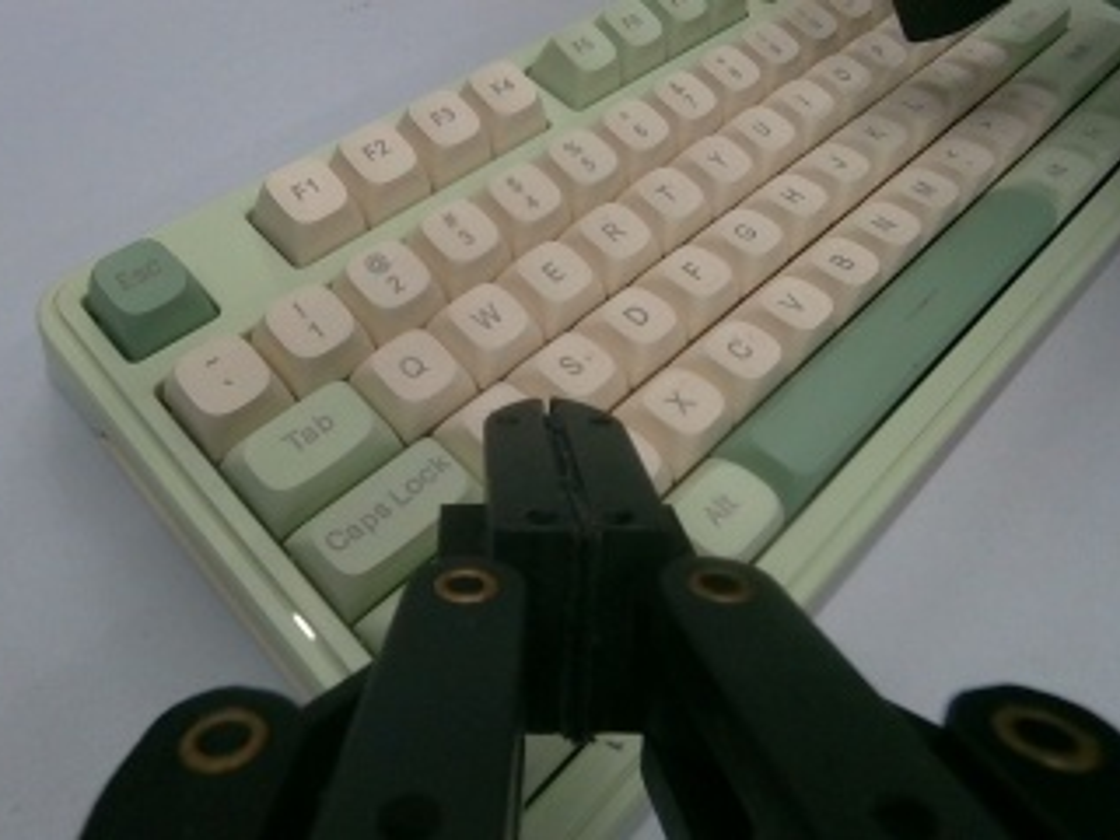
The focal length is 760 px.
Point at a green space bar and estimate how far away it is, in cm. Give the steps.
Pixel: (789, 446)
Endpoints: (837, 337), (897, 396)
Size in pixels = sqrt((897 - 837)**2 + (396 - 337)**2) = 84 px
True size ~ 1.6 cm
Distance from the camera = focal length * true size / size in pixels = 760 * 1.6 / 84 = 14.5 cm
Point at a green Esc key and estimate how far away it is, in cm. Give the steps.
Pixel: (148, 306)
Endpoints: (119, 252), (171, 340)
Size in pixels = sqrt((171 - 119)**2 + (340 - 252)**2) = 102 px
True size ~ 1.9 cm
Distance from the camera = focal length * true size / size in pixels = 760 * 1.9 / 102 = 14.2 cm
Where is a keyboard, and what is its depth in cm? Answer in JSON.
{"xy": [740, 218], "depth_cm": 17.0}
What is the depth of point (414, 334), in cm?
14.5
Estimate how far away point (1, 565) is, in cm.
14.9
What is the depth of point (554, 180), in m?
0.17
